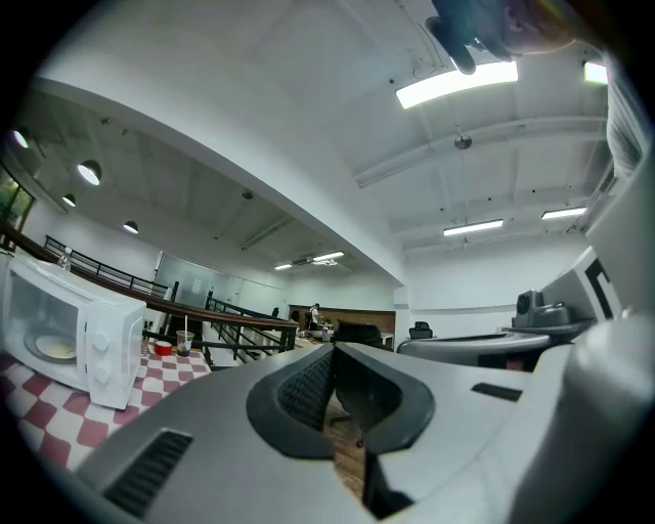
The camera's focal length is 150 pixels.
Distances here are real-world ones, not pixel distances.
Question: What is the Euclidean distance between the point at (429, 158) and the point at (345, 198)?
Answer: approximately 1.35 meters

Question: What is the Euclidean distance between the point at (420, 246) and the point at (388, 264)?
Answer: approximately 1.24 meters

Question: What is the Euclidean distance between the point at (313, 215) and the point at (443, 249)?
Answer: approximately 3.54 meters

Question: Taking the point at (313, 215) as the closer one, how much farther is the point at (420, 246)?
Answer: approximately 1.88 meters

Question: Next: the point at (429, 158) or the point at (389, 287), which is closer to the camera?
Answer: the point at (429, 158)

